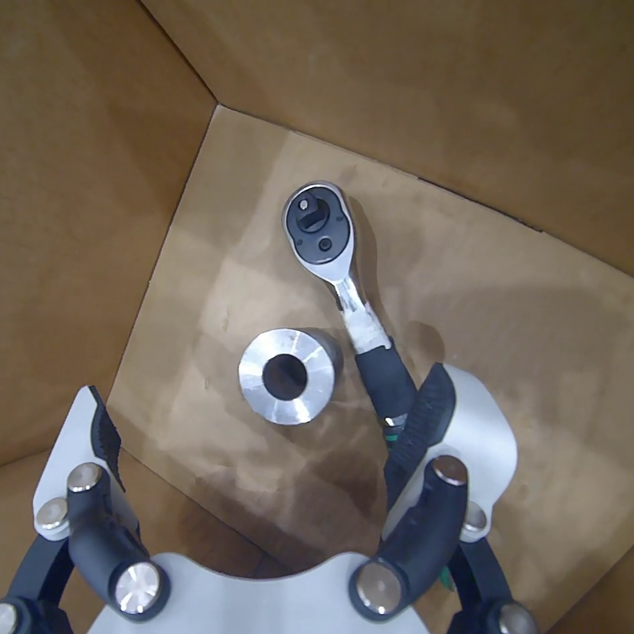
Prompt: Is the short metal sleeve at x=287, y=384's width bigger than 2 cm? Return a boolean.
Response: True

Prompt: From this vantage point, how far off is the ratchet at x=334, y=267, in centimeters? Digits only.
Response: 14.0

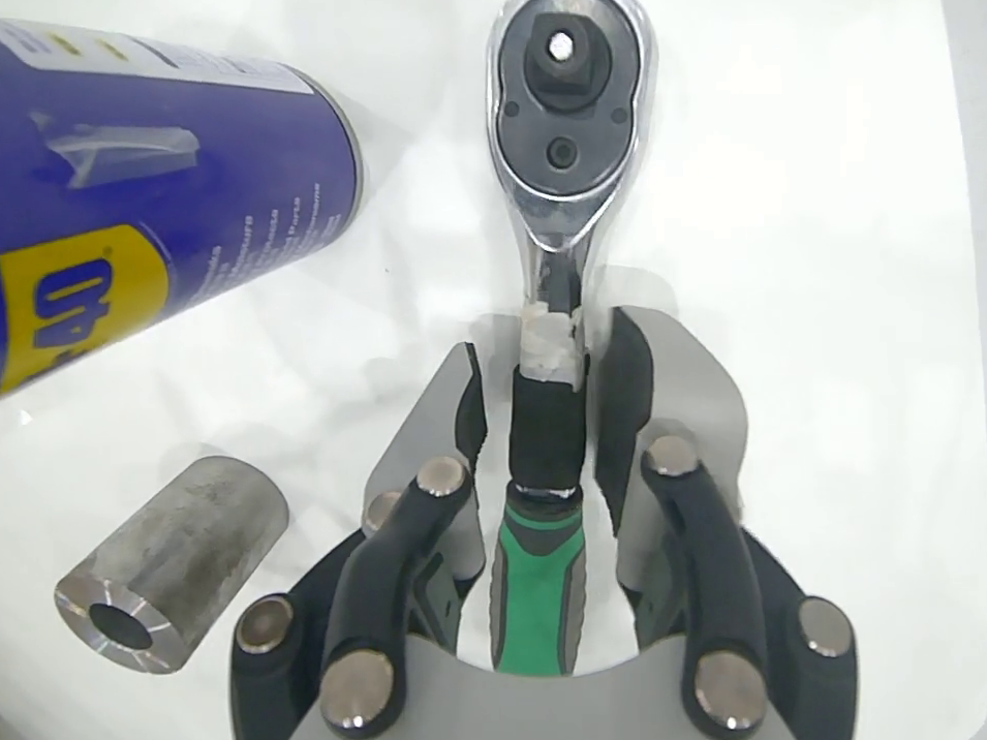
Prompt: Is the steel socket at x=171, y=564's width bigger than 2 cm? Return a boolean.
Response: True

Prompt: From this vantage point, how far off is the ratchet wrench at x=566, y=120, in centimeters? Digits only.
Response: 8.8

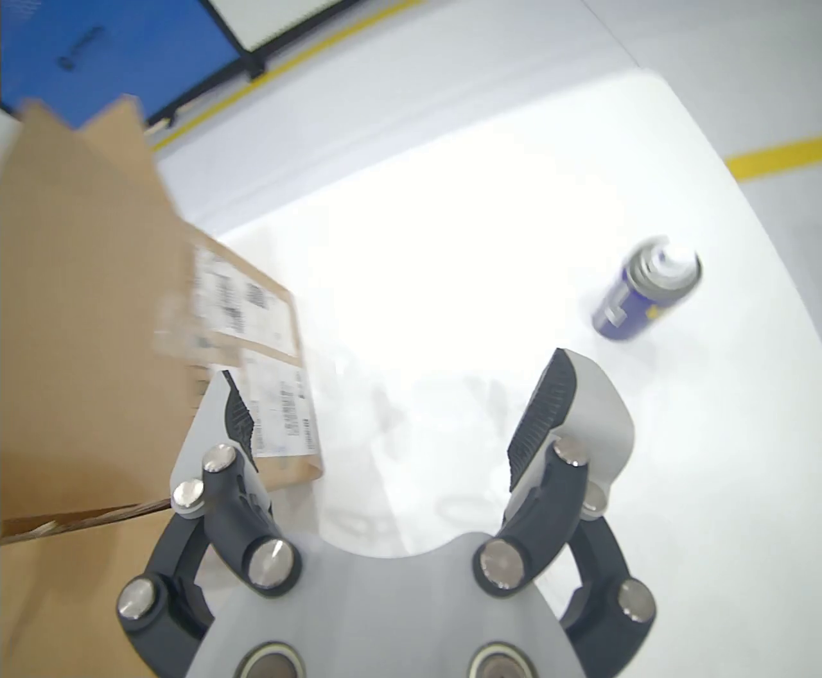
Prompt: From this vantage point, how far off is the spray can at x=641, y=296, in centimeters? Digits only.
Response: 20.0

